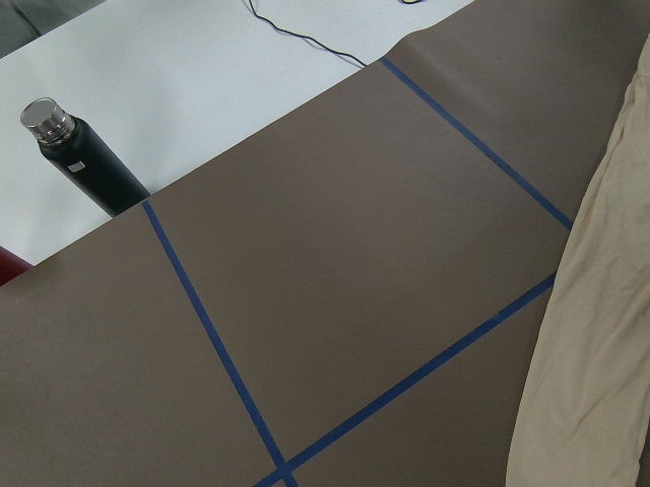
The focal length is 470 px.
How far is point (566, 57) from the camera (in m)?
0.639
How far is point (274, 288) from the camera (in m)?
0.554
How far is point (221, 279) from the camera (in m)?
0.571
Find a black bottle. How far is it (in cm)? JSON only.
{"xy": [68, 142], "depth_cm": 59.6}
